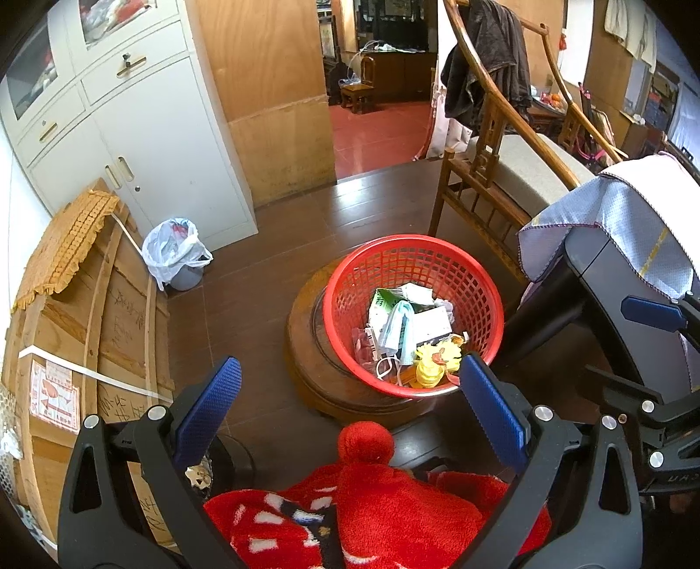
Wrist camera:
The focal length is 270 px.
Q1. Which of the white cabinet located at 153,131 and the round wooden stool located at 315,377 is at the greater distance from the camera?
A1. The white cabinet.

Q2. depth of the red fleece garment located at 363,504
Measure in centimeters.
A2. 15.9cm.

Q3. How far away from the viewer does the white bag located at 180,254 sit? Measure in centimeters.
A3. 82.0cm.

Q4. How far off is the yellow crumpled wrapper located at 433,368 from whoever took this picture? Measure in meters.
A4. 0.257m.

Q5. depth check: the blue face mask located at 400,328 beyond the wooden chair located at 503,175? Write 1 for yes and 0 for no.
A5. 0

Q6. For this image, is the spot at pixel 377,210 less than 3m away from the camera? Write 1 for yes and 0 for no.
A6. 1

